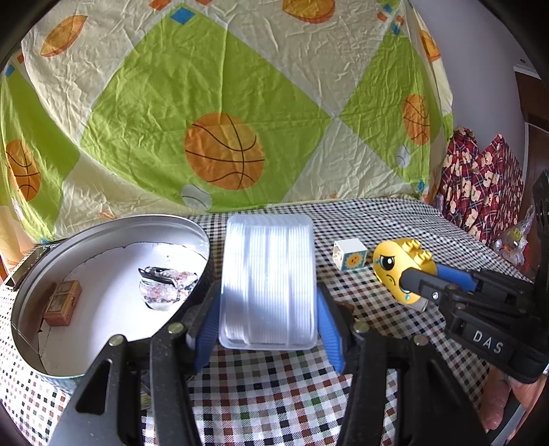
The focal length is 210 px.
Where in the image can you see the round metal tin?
(31, 302)

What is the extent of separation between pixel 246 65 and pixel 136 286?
0.41 m

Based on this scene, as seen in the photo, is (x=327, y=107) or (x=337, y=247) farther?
(x=327, y=107)

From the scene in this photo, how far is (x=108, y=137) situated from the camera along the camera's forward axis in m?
0.28

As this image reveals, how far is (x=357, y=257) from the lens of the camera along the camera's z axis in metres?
0.26

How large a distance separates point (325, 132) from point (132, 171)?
0.41 m

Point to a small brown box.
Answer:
[61, 302]

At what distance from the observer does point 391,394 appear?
0.370 feet

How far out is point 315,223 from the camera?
0.40 m

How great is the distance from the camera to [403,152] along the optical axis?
0.47 m

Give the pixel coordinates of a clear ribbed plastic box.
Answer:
(267, 281)

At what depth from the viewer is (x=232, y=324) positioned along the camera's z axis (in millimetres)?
100

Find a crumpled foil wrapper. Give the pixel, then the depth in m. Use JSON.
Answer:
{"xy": [164, 288], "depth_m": 0.186}

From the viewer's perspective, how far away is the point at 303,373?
14.5 centimetres

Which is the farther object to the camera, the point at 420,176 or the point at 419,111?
the point at 420,176

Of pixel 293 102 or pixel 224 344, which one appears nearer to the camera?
pixel 224 344

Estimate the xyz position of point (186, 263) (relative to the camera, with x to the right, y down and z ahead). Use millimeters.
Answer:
(-109, 39, 264)

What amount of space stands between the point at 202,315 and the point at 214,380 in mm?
99

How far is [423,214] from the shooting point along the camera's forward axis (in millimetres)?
458

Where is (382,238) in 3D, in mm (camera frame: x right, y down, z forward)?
(213, 8, 350)

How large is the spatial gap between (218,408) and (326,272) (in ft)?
0.69
